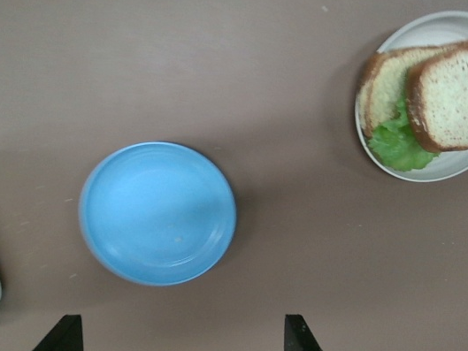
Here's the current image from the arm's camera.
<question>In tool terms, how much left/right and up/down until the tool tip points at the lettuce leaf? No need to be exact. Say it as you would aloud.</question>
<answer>right: two hundred thirty-seven millimetres; up: ninety-nine millimetres</answer>
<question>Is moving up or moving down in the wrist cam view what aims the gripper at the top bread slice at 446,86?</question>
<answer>up</answer>
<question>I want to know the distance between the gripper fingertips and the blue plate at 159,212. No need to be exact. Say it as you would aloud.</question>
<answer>three hundred nine millimetres</answer>
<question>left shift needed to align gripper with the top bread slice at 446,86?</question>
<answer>no</answer>
